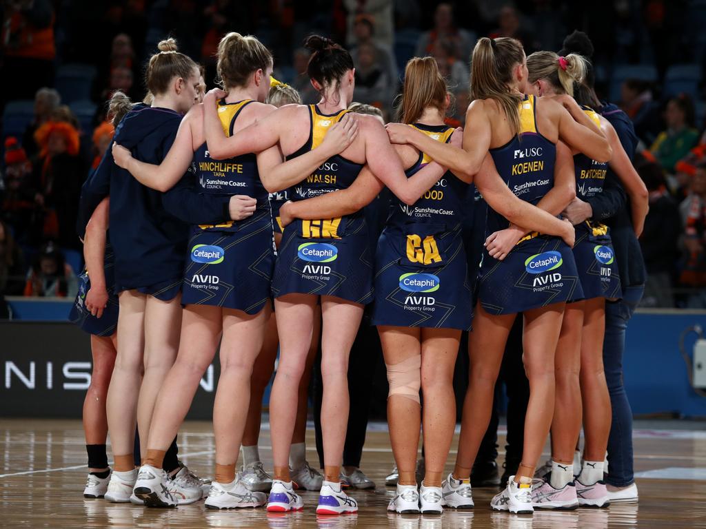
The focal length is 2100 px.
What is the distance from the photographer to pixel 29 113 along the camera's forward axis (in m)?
24.0

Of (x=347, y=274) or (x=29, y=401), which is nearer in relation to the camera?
(x=347, y=274)

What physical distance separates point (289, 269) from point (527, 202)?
103 cm

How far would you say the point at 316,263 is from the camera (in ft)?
27.5

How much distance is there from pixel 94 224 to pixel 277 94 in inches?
53.2

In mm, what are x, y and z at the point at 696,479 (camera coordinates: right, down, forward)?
(1794, 1125, 10984)

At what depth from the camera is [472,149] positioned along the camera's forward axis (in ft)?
27.7

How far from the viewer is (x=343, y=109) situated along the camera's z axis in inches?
338

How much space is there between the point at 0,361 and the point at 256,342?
841cm

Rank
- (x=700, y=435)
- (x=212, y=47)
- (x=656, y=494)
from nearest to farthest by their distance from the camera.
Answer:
1. (x=656, y=494)
2. (x=700, y=435)
3. (x=212, y=47)

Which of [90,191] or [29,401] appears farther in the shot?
[29,401]

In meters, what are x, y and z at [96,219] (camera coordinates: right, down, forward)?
(-1.13, -0.20, 9.30)

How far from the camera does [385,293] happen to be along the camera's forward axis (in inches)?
333

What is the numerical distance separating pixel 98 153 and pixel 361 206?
35.8 ft

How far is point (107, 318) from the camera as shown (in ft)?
31.0

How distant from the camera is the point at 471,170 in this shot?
332 inches

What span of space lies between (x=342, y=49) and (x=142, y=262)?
126 centimetres

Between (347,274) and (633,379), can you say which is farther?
(633,379)

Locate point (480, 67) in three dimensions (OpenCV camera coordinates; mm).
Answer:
(521, -808, 8609)

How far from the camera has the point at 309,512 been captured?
8500 millimetres

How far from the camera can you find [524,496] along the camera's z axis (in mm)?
8531

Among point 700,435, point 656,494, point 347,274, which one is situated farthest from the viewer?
point 700,435

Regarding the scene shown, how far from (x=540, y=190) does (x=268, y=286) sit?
1208mm
